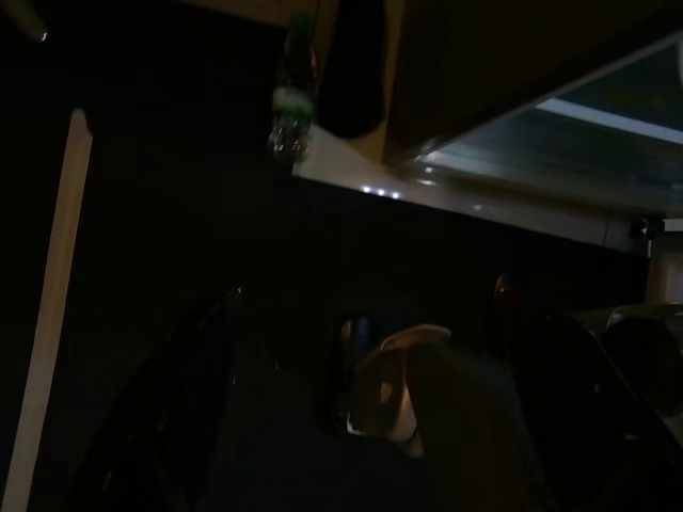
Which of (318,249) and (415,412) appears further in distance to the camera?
(318,249)

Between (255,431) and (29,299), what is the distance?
330 millimetres

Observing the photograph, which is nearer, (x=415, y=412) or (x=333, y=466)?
(x=415, y=412)

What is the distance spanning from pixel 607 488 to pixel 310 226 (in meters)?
0.551

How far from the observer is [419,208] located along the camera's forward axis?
0.639 m

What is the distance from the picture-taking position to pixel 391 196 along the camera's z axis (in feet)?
2.061

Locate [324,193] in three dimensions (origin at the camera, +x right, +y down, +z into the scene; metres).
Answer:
(-0.031, -0.086, 0.605)

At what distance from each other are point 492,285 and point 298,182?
329 millimetres

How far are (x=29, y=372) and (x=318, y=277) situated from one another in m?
0.375

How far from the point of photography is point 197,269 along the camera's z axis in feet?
1.896

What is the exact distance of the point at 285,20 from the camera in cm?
55.9

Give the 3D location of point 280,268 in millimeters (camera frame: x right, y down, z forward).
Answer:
(-92, 17, 601)

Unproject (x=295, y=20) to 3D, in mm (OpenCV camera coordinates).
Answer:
(-66, -296, 546)

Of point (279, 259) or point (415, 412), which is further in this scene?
point (279, 259)

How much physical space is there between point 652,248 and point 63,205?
2.680 feet

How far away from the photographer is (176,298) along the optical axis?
573 mm

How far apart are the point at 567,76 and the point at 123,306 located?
0.540 m

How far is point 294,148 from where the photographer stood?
21.93 inches

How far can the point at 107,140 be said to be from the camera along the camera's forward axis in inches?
21.12

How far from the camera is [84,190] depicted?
21.04 inches

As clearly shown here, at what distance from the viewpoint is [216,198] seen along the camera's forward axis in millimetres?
573
